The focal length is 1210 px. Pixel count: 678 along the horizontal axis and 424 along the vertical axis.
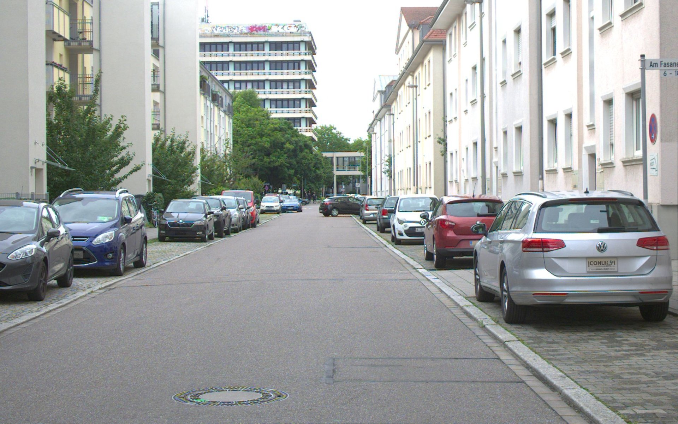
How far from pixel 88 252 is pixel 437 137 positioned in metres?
53.1

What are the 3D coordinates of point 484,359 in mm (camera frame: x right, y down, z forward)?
(1321, 1353, 10847)

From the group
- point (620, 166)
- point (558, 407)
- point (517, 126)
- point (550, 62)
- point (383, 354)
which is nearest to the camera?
point (558, 407)

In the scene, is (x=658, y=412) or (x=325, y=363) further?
(x=325, y=363)

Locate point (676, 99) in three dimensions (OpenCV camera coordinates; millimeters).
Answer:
(6405, -2033, 22824)

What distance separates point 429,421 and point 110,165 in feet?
136

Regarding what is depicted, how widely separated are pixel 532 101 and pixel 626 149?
1073 cm

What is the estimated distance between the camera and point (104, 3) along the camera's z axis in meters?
60.6

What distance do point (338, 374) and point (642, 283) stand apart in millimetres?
4162

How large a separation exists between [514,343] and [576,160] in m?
21.2

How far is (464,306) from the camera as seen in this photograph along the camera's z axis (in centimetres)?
1578

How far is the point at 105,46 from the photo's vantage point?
2389 inches

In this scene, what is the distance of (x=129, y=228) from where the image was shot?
77.2 ft

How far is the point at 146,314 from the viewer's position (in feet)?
49.4

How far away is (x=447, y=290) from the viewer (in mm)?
18339

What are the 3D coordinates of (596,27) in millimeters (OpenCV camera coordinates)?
(6448, -4437, 30053)

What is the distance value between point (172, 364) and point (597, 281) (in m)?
4.55

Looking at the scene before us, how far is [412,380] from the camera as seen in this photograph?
963 centimetres

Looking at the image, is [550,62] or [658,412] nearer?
[658,412]

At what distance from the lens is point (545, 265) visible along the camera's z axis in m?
12.6

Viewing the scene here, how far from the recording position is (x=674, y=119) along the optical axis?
2286 centimetres

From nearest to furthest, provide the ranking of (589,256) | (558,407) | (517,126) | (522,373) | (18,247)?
(558,407)
(522,373)
(589,256)
(18,247)
(517,126)

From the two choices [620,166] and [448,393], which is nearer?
[448,393]
